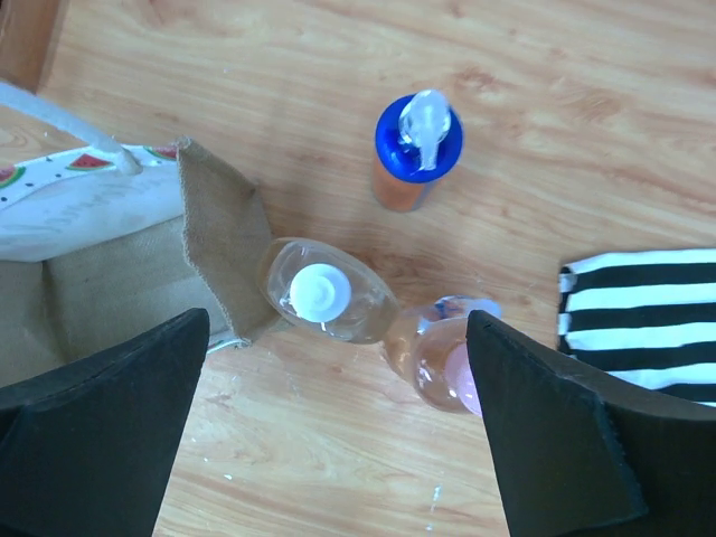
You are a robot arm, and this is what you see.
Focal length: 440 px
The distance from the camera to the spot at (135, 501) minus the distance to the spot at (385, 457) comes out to -29.3 cm.
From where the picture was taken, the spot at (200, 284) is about 40.4 cm away.
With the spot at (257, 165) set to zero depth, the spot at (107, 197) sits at -8.4 cm.
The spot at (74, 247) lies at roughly 39.5 cm from the camera.
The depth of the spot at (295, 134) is 40.7 cm.
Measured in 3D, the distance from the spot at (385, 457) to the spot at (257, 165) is 29.4 cm.
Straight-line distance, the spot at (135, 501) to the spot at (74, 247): 36.4 cm.
